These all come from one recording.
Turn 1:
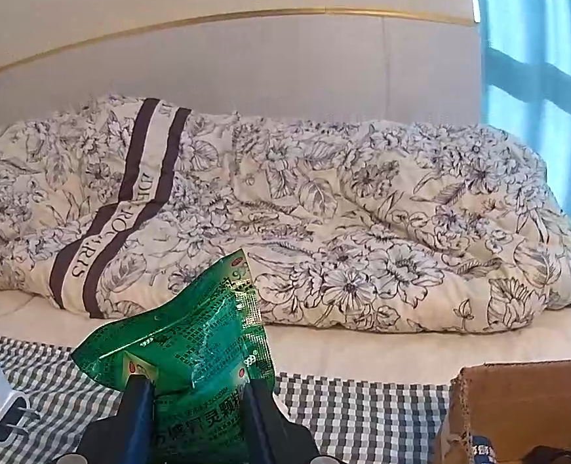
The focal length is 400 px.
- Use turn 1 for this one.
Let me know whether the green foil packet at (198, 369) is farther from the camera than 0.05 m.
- yes
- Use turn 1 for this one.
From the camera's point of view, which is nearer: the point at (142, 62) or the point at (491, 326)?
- The point at (491, 326), by the look of it.
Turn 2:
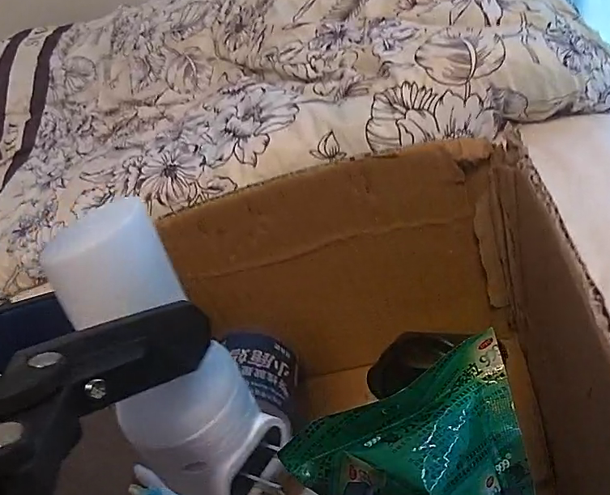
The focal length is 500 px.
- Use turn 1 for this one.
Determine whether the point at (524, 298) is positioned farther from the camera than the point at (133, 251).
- no
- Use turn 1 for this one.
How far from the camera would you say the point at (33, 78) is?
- 1.351 m, roughly.
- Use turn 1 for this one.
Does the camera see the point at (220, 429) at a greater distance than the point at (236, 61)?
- no
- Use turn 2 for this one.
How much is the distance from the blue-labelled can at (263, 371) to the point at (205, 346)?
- Looks like 0.168 m.
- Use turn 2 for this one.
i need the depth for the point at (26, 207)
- Close to 0.709 m.
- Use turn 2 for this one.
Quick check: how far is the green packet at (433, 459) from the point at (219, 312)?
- It's about 0.217 m.
